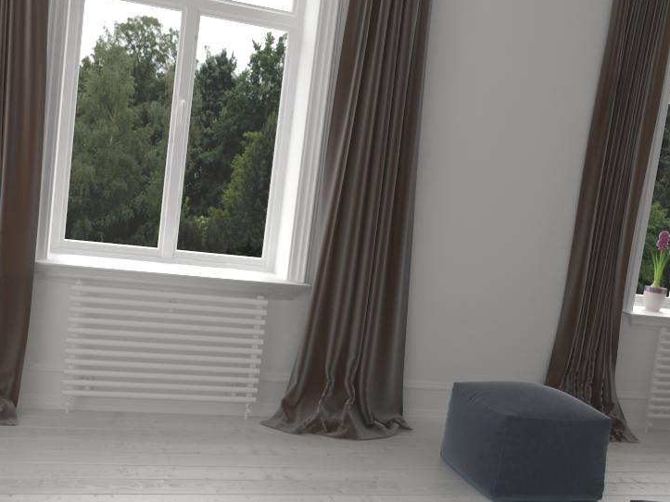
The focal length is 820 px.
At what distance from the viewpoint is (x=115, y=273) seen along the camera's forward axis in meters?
3.72

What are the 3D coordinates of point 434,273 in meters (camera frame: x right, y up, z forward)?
(0.51, -0.12, 4.24)

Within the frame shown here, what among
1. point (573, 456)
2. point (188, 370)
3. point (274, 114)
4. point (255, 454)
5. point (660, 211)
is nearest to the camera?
point (573, 456)

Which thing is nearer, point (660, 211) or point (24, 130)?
point (24, 130)

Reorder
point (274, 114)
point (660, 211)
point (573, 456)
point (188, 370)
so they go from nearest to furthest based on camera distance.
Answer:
point (573, 456) → point (188, 370) → point (274, 114) → point (660, 211)

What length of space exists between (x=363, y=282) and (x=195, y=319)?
815mm

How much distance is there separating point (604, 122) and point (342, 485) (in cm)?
240

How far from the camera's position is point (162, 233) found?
4.16m

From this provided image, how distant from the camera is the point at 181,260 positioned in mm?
4182

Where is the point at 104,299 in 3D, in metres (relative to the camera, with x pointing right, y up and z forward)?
(-1.03, -0.22, 3.67)

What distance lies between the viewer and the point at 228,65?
4.17 meters

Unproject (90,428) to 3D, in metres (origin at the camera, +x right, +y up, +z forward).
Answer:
(-1.06, -0.77, 3.55)

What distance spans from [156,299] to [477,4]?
7.03ft

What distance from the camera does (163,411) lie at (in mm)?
3898

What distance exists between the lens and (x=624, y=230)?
446 cm

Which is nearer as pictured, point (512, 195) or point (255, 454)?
point (255, 454)

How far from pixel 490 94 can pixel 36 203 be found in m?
2.25

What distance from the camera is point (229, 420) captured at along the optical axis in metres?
3.91

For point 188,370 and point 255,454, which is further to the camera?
point 188,370

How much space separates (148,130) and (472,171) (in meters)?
1.64

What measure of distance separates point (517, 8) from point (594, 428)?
7.04 ft

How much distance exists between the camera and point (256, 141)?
14.0 feet

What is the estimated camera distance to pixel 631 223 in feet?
14.5
